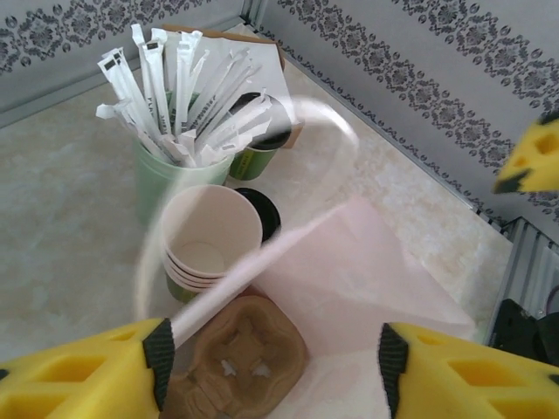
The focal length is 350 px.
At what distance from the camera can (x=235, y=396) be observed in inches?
13.76

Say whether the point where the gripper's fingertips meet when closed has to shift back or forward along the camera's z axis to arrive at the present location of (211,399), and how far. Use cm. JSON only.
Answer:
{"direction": "forward", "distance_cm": 24.3}

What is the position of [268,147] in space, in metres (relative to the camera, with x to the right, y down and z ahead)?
(-0.006, -0.082, 0.434)

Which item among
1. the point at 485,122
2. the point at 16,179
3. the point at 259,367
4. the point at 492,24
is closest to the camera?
the point at 259,367

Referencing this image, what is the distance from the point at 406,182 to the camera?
643mm

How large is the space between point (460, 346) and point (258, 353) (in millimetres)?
354

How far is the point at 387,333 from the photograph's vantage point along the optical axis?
0.300ft

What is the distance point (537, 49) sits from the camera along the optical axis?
1.726ft

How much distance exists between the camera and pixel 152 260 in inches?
16.75

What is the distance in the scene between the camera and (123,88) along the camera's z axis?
29.3 centimetres

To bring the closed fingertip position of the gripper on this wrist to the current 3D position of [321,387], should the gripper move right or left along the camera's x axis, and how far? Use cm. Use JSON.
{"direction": "right", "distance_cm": 5.8}

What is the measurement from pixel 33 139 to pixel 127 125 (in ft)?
0.848

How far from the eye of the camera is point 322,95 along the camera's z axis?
2.267ft

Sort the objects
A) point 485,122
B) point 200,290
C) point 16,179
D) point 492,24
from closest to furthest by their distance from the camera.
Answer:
1. point 200,290
2. point 16,179
3. point 492,24
4. point 485,122

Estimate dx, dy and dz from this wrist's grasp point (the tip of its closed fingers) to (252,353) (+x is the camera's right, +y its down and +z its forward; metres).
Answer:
(-0.025, 0.129, 0.304)

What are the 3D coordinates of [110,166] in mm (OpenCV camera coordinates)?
(-224, -63, 470)

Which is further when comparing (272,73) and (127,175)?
(272,73)

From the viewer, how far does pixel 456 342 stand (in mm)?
78

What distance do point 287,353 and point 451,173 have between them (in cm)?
56.4

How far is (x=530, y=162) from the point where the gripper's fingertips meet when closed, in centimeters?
16.3

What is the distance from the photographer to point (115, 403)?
0.213 ft

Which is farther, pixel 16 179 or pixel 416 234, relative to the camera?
pixel 416 234

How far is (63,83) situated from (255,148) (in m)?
0.335

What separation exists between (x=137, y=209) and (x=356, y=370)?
0.347 metres

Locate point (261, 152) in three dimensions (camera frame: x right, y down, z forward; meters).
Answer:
(-0.015, -0.077, 0.441)

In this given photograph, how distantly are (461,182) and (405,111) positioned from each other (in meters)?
0.196

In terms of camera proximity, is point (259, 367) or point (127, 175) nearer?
point (259, 367)
